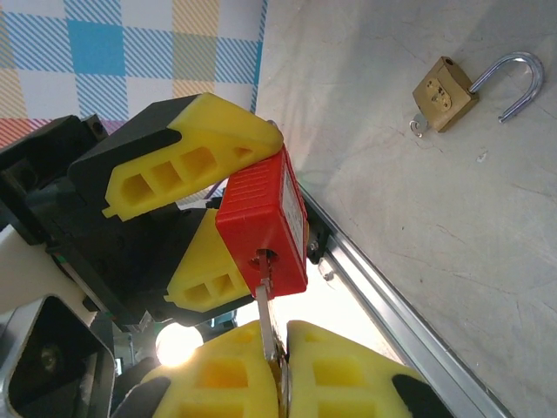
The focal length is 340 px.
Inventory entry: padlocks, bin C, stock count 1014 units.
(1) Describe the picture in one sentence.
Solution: Yellow-fingered robot grippers hold a red lock-like object and a key at its keyhole, while an open brass padlock lies on a grey surface nearby.
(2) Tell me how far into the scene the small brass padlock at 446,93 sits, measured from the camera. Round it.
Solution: 0.27 metres.
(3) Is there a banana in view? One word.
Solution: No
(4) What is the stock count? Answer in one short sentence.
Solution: The stock count is 1014 units.
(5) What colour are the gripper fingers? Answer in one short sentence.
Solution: The gripper fingers are yellow.
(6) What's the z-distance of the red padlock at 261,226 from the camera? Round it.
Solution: 0.10 metres.
